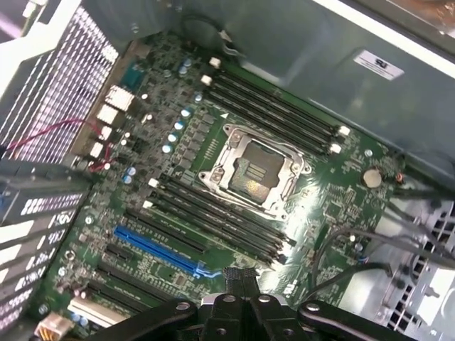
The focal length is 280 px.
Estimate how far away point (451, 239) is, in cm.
28.5
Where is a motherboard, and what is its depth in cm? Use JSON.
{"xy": [229, 173], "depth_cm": 28.5}
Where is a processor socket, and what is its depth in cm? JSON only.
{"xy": [254, 173], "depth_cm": 29.1}
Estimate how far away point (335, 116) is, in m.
0.295
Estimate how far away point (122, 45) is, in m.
0.249
